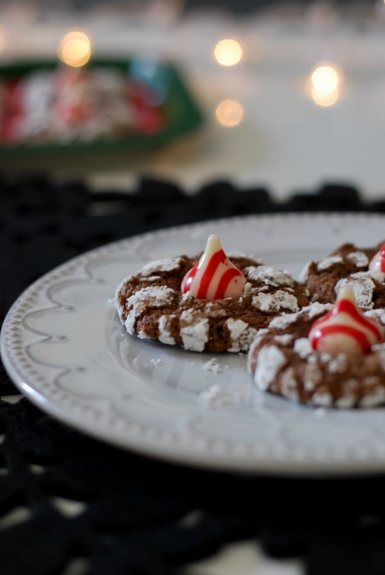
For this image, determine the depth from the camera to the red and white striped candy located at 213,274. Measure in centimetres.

39.8 centimeters, roughly.

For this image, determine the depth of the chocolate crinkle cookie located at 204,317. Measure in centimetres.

39.0 centimeters, roughly.

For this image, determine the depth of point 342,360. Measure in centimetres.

36.0 centimeters, roughly.

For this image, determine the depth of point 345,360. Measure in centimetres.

36.0 centimeters, roughly.

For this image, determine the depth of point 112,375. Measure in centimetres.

37.5 centimeters, roughly.

